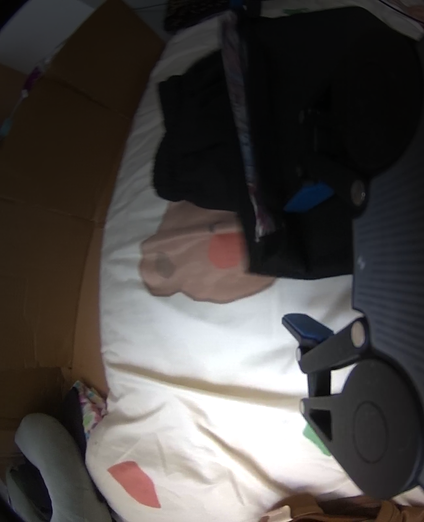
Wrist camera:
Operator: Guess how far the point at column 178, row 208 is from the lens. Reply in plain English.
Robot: 0.250m or so.
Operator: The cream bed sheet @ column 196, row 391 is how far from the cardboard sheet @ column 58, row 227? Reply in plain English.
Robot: roughly 0.354m
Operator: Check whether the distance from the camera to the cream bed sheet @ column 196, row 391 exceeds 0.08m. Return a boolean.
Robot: True
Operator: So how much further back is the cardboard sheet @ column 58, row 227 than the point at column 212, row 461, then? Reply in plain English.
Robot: It's 0.167m deeper.
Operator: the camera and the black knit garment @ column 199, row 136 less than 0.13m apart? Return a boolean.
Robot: False
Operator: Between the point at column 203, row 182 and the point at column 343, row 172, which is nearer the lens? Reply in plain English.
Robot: The point at column 343, row 172 is closest.
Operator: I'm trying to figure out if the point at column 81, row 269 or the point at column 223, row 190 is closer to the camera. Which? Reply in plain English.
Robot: I'd say the point at column 223, row 190.
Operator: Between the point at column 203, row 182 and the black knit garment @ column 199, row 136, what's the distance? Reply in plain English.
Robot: Roughly 0.042m.
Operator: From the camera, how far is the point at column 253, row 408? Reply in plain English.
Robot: That's 0.175m.
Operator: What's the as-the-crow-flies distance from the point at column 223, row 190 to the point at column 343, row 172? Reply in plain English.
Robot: Close to 0.133m.
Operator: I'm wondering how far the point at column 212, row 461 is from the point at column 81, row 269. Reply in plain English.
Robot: Approximately 0.382m.
